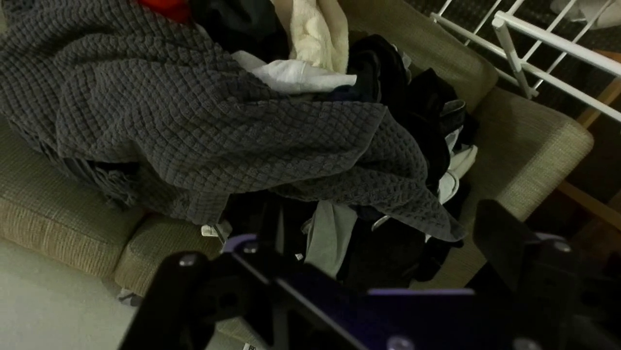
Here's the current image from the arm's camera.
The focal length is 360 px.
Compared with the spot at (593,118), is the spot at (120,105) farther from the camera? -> No
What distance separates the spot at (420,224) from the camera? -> Roughly 21.0 inches from the viewpoint.
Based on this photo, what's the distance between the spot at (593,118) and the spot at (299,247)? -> roughly 44.9 inches
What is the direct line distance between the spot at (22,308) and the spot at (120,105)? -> I get 20.1 inches.
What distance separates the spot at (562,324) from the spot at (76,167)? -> Looks like 27.7 inches.
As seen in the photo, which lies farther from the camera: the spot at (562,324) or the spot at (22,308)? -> It's the spot at (22,308).
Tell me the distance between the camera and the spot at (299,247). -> The spot at (299,247) sits about 24.1 inches away.
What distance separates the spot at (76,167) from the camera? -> It's about 24.0 inches away.
